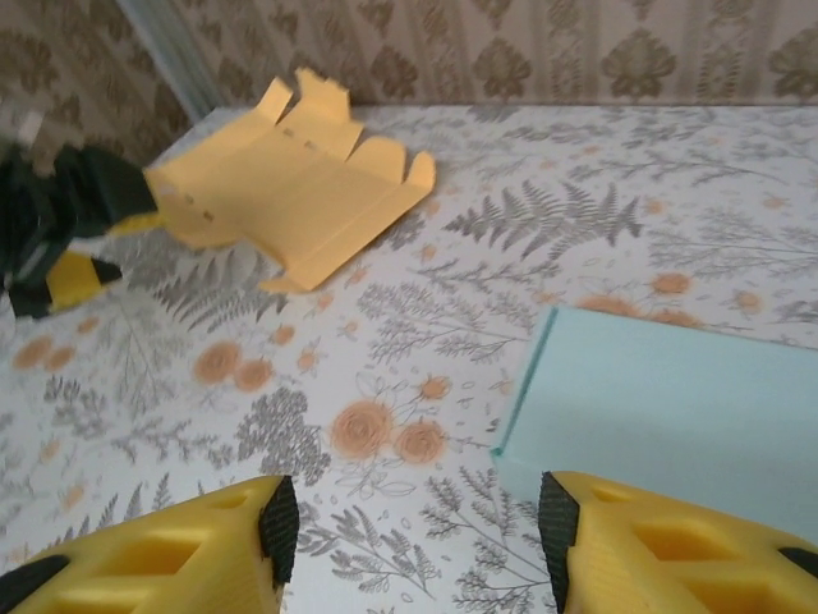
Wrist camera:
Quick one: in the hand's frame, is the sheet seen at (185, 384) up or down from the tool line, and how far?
14.9 cm down

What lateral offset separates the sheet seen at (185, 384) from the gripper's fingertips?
17.7 cm to the left

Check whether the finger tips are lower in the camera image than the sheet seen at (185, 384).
yes

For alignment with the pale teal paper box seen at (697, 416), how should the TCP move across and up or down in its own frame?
13.3 cm to the right / 7.3 cm down

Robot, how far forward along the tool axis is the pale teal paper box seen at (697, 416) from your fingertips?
11.8 cm

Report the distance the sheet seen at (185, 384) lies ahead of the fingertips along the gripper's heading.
26.0 cm

